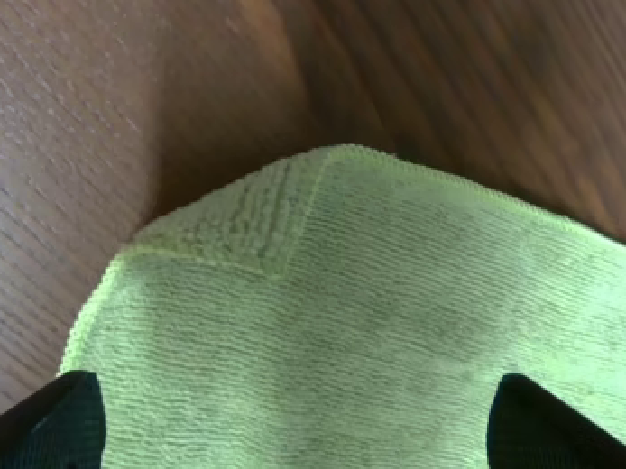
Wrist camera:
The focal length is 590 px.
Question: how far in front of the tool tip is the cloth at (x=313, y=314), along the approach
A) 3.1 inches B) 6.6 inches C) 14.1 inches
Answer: A) 3.1 inches

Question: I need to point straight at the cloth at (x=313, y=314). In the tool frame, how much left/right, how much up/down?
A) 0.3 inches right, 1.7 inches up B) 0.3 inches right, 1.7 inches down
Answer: B) 0.3 inches right, 1.7 inches down

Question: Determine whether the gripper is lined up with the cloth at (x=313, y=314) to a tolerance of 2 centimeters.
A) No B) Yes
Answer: A) No

